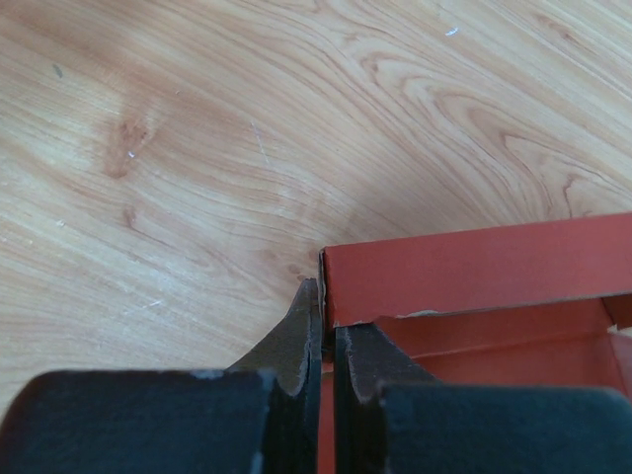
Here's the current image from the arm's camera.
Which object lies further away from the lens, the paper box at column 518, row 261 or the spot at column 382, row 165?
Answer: The spot at column 382, row 165 is more distant.
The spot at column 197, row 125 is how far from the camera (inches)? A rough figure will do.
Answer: It's 7 inches away.
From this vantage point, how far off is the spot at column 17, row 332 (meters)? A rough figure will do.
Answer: Close to 0.17 meters.
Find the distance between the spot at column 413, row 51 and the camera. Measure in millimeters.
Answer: Looks like 202 millimeters.
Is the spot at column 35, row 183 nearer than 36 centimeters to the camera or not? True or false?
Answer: true
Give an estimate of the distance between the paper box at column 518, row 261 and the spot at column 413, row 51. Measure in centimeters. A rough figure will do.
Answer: ~14 centimeters
